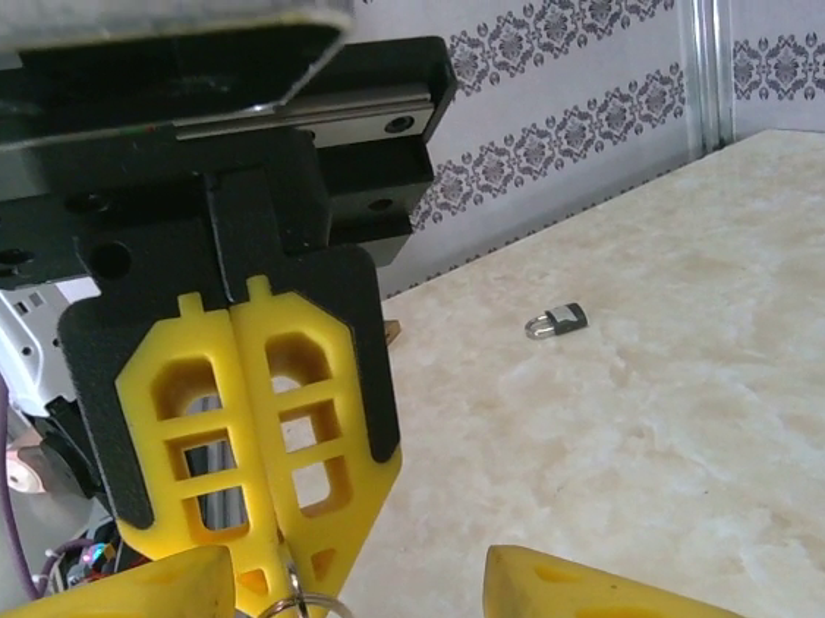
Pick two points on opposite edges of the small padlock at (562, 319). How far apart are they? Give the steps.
True size ≈ 5.1 cm
Opposite edges: (526, 332), (583, 313)
Size in pixels = √((583 − 526)² + (332 − 313)²) = 60 px
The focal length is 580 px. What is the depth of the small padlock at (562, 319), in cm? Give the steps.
Depth = focal length × true size ÷ size in pixels = 580 × 5.1 ÷ 60 = 49.3 cm
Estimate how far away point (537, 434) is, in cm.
41.0
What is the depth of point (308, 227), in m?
0.098
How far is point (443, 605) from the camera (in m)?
0.322
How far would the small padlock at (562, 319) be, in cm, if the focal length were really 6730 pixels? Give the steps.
Depth = focal length × true size ÷ size in pixels = 6730 × 5.1 ÷ 60 = 572.0 cm
